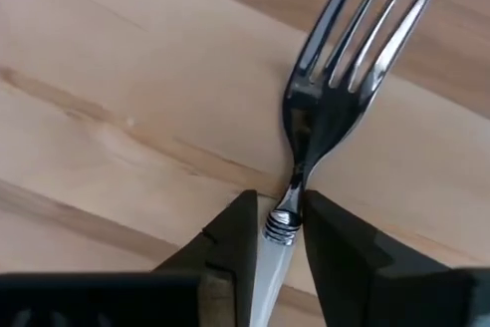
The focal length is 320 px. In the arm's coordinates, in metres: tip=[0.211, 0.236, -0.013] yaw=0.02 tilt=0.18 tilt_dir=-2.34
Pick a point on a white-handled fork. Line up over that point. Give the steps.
White-handled fork: pixel (311, 139)
Going straight down, the gripper lands at: (284, 202)
Gap right in the image ≈ 0.007 m
Gap up in the image ≈ 0.028 m
Image right, in the arm's axes = (cos(yaw), sin(yaw)) = (cos(0.02), sin(0.02)) = (1.000, 0.020)
Image up, in the arm's axes = (-sin(yaw), cos(yaw)) = (-0.020, 1.000)
Move = gap right * image right + gap up * image up = 0.007 * (1.000, 0.020) + 0.028 * (-0.020, 1.000) = (0.006, 0.028) m
Goal = tip + move = (0.211, 0.236) + (0.006, 0.028) = (0.217, 0.264) m
Distance to move = sqrt(0.006^2 + 0.028^2) = 0.029 m
Lined up before moving (within 0.02 m)? 0.029 >= 0.02, so no
